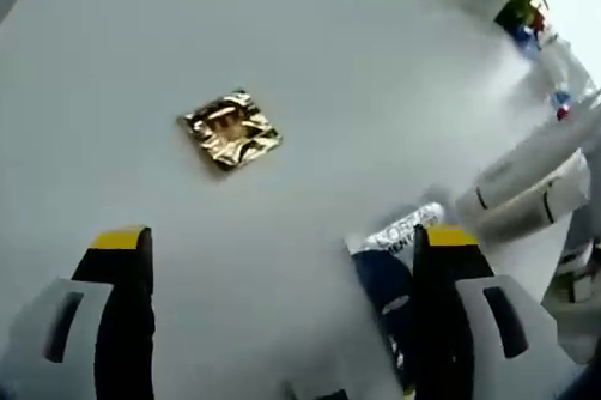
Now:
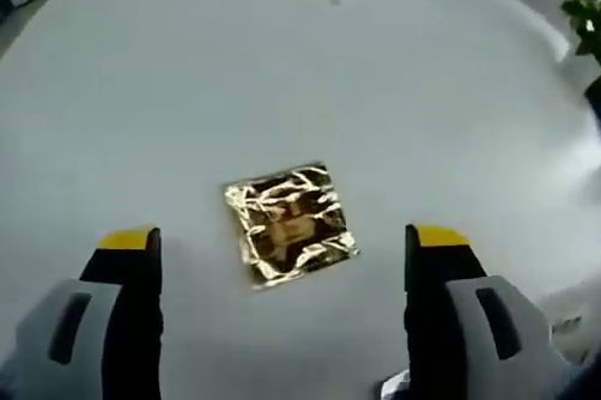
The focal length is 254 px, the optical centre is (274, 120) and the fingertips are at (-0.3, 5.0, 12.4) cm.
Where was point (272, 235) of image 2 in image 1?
[219, 140]
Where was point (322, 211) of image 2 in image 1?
[250, 118]
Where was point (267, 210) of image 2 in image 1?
[212, 125]
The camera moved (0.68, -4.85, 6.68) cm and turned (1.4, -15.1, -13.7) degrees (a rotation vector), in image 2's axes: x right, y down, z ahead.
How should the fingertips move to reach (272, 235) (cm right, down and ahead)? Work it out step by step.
In image 1: (219, 140)
Lens distortion: too large to triangulate
Estimated depth ≈ 13.2 cm
Right of the camera ≈ -0.1 cm
Down from the camera ≈ 6.4 cm
Offset = (right, down, depth) − fingertips = (-0.1, 6.4, 13.2) − (-0.3, 5.0, 12.4) = (0.2, 1.4, 0.8) cm
Between the fingers? maybe
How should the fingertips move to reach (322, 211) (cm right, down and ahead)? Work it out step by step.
In image 1: (250, 118)
Lens distortion: small
With the camera's turn undone = (250, 118) rotated by (-1.4, 15.1, 13.7) degrees = (317, 127)
Disparity in y = 127 − 211 = -84 px
Pixels from centre = 127 − 120 = 7 px
Depth = (focal length × move down − pixels from centre × move ahead) ÷ disparity = (254 × (-4.85) − 7 × 6.68) ÷ (-84) = (-1231.9 − 46.76) ÷ (-84) = -1278.66 ÷ (-84) = 15.2 cm
Right of the camera ≈ 3.1 cm
Down from the camera ≈ 5.8 cm
Offset = (right, down, depth) − fingertips = (3.1, 5.8, 15.2) − (-0.3, 5.0, 12.4) = (3.4, 0.8, 2.8) cm
Between the fingers? no
